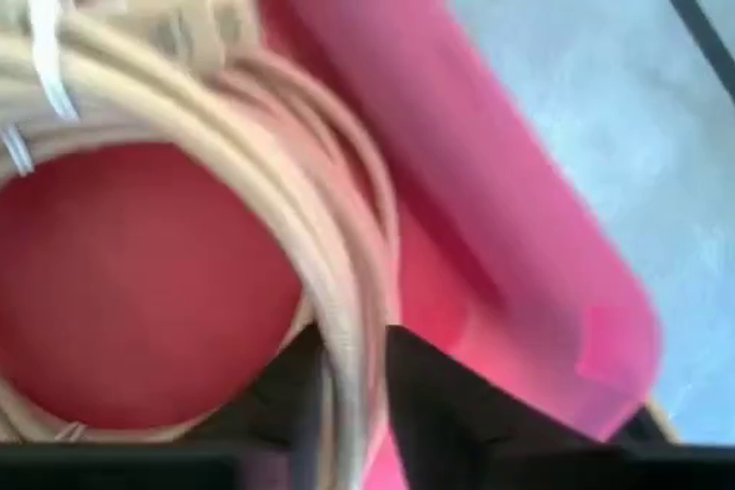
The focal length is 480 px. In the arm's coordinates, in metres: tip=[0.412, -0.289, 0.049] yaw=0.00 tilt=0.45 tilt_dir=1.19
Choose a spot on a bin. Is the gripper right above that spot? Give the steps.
Bin: at (123, 288)
Going straight down, the gripper lands at: (360, 344)
Error right in the picture: about -0.063 m
Error up in the picture: about 0.013 m
Picture right, in the arm's axes = (cos(yaw), sin(yaw)) = (cos(0.00), sin(0.00)) = (1.000, 0.000)
Picture up, in the arm's axes = (-sin(yaw), cos(yaw)) = (0.000, 1.000)
Move = error right * picture right + error up * picture up = -0.063 * (1.000, 0.000) + 0.013 * (0.000, 1.000) = (-0.063, 0.013) m
Target = tip + move = (0.412, -0.289) + (-0.063, 0.013) = (0.349, -0.276) m
Distance to move = sqrt((-0.063)^2 + 0.013^2) = 0.064 m
Lined up (within 0.02 m)? 0.064 >= 0.02, so no
